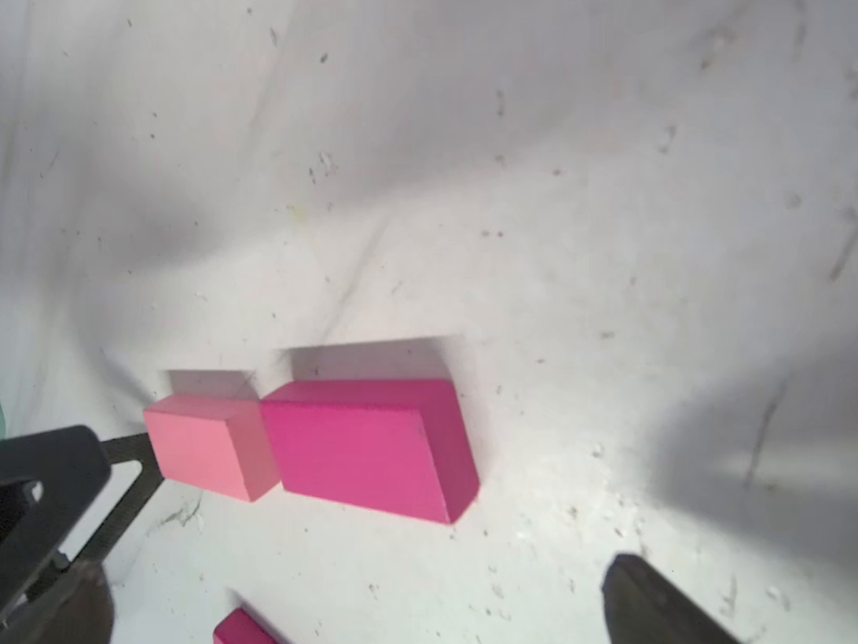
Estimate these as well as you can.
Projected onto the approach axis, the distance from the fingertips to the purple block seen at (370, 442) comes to 38 millimeters.
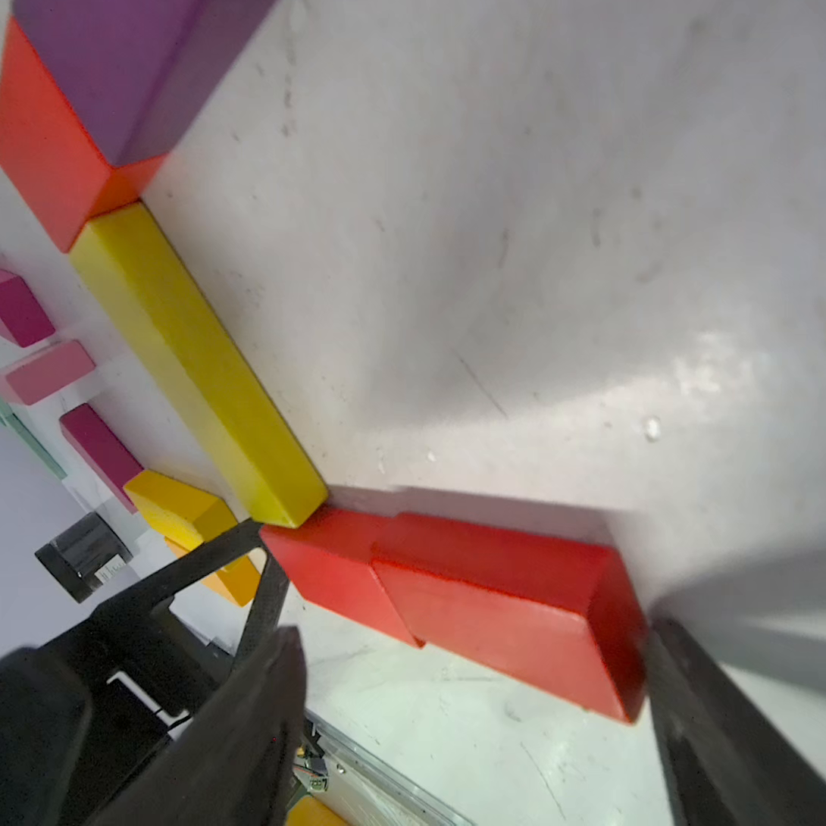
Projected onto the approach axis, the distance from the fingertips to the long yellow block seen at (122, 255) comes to 58 millimeters.
